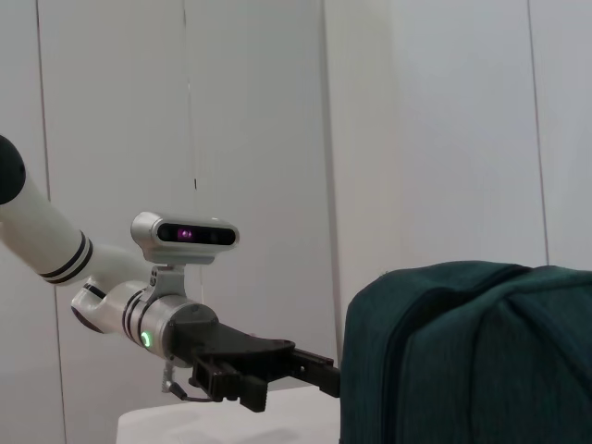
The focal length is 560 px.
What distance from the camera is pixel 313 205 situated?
1.429m

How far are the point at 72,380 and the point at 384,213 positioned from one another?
2.854 ft

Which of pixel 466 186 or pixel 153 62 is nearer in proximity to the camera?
pixel 466 186

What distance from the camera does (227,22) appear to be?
4.558 ft

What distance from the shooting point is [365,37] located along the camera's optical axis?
1164mm

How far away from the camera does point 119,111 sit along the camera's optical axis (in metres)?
1.370

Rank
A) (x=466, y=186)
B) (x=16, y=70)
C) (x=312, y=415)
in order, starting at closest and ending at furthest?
1. (x=312, y=415)
2. (x=466, y=186)
3. (x=16, y=70)

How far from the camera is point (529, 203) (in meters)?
0.748

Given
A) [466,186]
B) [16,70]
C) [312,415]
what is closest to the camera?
[312,415]

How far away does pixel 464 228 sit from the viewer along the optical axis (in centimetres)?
88.1

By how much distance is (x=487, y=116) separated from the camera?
2.670 feet

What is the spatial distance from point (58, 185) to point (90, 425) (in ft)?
1.945

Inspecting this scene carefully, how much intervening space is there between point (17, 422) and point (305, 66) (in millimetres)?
1126

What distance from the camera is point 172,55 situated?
1.378 m

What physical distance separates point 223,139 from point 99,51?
35.6 cm

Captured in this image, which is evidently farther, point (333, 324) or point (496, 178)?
point (333, 324)

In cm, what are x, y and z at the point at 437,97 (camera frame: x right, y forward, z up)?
(22.3, 92.6, 20.8)

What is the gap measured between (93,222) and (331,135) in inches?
24.49

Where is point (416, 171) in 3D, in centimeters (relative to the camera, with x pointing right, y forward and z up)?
(20.5, 100.3, 9.3)

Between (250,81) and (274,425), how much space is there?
3.101 feet

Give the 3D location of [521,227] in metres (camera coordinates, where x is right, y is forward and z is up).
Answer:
(0.297, 0.766, -0.005)

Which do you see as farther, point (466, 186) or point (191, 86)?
point (191, 86)

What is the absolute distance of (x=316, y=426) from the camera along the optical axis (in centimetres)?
65.9
